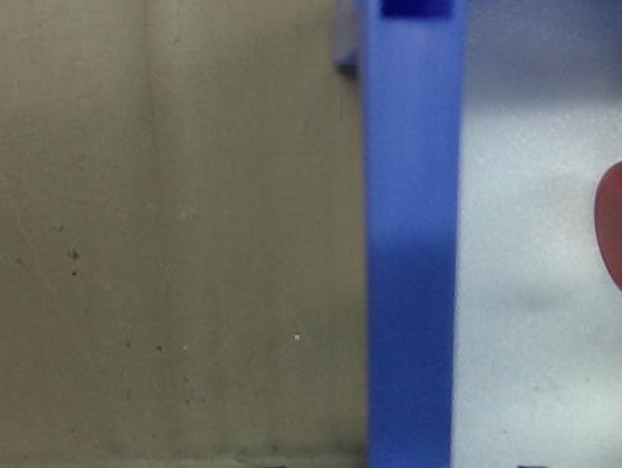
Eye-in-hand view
Query: how far away is pixel (489,451) from the camera in this shot
Result: About 23.0 centimeters.
Query: How far does the camera sit from pixel (162,444)?
Result: About 23.7 centimeters from the camera.
Query: How far is pixel (525,264) from where the picture was taken?
Result: Close to 21.6 centimeters.
Query: How far is pixel (485,309) to pixel (525,264)?
Result: I get 2.0 centimeters.
Query: Where along the depth axis is pixel (485,309), counting from the camera?
Result: Looks like 21.9 centimeters.
